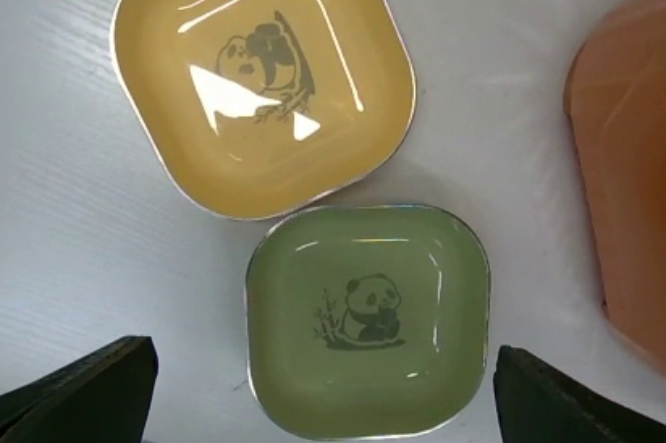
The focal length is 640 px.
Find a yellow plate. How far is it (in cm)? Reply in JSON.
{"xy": [265, 68], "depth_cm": 36.0}
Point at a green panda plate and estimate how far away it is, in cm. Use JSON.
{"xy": [366, 298], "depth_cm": 40.2}
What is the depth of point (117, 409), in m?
0.129
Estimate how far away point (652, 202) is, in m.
0.295
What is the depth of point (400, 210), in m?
0.378
